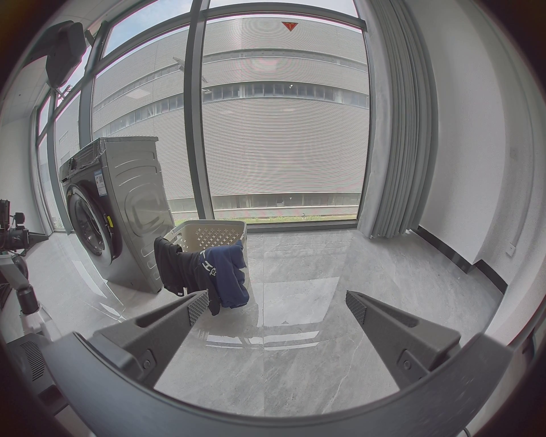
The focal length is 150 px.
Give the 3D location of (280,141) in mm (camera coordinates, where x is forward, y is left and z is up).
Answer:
(1092, -60, 608)

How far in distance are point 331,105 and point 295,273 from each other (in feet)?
4.258

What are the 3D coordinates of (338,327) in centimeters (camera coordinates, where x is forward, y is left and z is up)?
(53.2, -28.8, -48.3)

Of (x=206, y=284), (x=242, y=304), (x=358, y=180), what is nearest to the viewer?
(x=206, y=284)

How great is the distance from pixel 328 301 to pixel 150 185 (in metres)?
1.130

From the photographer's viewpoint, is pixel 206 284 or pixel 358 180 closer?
pixel 206 284

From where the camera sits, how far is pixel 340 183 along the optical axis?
126.3 centimetres

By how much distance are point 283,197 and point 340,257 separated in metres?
0.678

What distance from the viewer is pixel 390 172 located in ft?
2.989

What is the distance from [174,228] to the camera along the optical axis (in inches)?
26.14

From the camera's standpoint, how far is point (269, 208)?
132.8cm

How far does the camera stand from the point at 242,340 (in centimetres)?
49.7

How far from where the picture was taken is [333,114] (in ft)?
3.300

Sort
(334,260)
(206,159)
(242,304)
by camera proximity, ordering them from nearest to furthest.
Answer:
(242,304) < (334,260) < (206,159)

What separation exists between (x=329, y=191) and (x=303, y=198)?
0.822 ft

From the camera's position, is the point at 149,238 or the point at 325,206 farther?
the point at 325,206

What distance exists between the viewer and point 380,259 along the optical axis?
36.14 inches

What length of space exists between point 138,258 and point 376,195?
1.583m

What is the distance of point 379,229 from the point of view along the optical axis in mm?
1106

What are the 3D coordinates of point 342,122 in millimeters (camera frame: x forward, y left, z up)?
(1034, -579, 801)

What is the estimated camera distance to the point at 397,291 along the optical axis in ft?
2.119

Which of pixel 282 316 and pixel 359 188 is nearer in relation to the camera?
pixel 282 316

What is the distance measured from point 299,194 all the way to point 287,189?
120 mm
